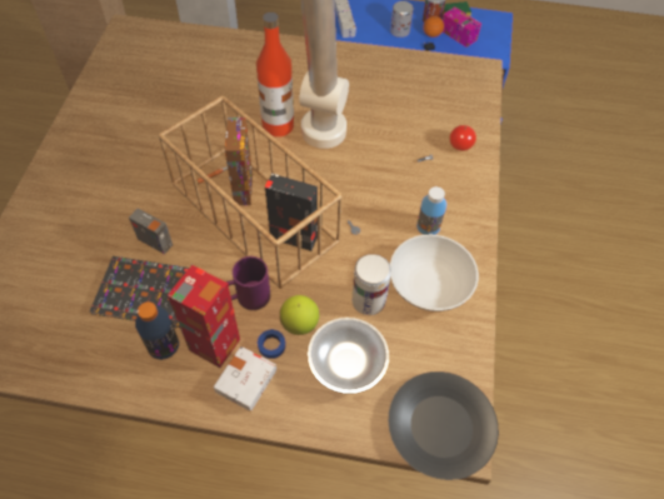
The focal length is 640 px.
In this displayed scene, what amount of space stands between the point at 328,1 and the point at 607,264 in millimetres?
1748

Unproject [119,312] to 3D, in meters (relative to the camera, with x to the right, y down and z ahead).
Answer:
(-0.406, 0.119, 1.222)

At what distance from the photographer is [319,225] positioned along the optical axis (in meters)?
1.21

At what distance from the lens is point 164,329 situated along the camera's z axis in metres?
1.11

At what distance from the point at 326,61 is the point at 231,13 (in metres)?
1.25

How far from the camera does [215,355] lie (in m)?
1.13

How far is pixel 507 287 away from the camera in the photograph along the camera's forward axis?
2.38m

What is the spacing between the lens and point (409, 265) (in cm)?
129.2

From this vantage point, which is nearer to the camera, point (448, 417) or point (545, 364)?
point (448, 417)

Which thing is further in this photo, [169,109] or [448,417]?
[169,109]

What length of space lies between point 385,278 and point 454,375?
0.700 feet

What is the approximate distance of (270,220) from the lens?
1.27 metres

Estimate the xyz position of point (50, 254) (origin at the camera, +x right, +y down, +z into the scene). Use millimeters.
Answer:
(-574, 10, 1302)

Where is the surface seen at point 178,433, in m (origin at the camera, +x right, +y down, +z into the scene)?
(-0.492, 0.588, 2.060)

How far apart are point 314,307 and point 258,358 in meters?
0.14

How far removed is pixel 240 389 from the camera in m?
1.13

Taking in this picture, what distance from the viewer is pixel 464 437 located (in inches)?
43.84

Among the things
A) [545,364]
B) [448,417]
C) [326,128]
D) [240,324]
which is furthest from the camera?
[545,364]

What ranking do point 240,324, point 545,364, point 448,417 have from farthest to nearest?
1. point 545,364
2. point 240,324
3. point 448,417

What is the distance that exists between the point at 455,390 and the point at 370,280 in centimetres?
24.7

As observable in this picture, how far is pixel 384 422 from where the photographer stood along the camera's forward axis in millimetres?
1129

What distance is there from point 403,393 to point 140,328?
1.542 ft
